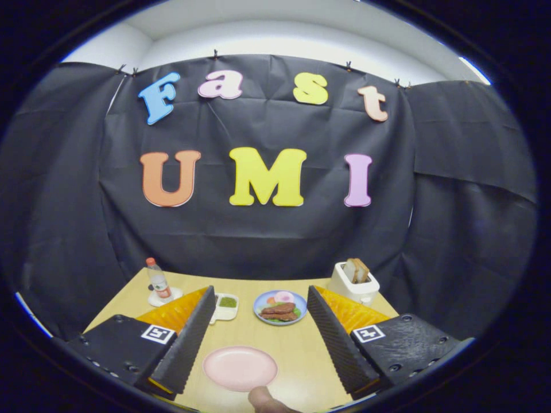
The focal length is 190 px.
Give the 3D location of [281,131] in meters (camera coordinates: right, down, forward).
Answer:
(0.033, -0.416, 0.822)

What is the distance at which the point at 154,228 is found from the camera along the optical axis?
78.6 centimetres

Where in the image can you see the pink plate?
(240, 368)

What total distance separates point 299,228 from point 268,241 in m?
0.17

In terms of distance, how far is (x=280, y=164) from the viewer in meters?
0.84

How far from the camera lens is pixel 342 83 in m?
0.81

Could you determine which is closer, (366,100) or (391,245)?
(366,100)

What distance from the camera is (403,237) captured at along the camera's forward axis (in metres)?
0.97

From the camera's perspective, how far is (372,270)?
39.25 inches

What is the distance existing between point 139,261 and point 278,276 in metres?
0.81

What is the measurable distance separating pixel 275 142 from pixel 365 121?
1.849 feet

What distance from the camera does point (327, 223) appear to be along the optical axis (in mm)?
921

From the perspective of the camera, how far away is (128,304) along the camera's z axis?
42.3cm

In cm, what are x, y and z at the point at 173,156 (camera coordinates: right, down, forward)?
(-48.3, -27.6, 75.9)

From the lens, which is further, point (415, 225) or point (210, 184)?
point (415, 225)

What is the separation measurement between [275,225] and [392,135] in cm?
93.3

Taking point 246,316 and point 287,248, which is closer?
point 246,316

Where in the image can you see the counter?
(295, 350)

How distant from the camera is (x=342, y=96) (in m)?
0.82
